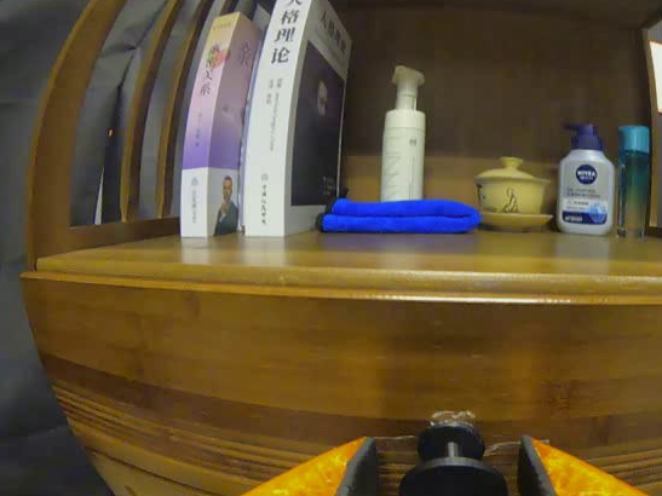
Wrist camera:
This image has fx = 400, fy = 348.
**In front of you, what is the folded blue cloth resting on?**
The folded blue cloth is resting on the wooden shelf.

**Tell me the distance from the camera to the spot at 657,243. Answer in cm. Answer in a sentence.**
The camera sees the spot at 657,243 at a depth of 27.4 cm.

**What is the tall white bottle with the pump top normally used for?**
It is normally used for dispensing a liquid or foam by pressing the pump.

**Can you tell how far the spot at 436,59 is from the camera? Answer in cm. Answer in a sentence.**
From the lens, the spot at 436,59 is about 46.7 cm away.

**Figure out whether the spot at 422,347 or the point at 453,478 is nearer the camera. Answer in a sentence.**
Comparing the point at 453,478 with the spot at 422,347, the nearer to the camera is the point at 453,478.

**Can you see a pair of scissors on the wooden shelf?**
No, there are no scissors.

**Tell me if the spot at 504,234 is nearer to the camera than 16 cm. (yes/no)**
No

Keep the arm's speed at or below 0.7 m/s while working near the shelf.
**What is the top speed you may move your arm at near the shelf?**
0.7 m/s

